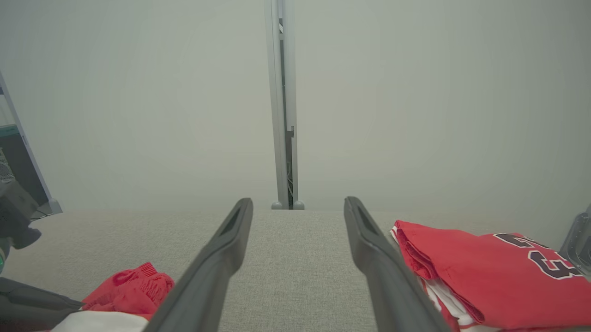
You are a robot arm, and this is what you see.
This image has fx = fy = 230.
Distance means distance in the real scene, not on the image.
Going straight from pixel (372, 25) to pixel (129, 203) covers 101.9 centimeters.
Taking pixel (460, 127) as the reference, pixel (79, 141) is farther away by 14.9 centimeters.
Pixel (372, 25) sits 58.8 centimeters from the camera.
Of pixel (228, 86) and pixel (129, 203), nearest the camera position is pixel (228, 86).
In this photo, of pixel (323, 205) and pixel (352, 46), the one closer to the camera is pixel (352, 46).
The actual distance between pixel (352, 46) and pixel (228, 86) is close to 37.1 centimeters.
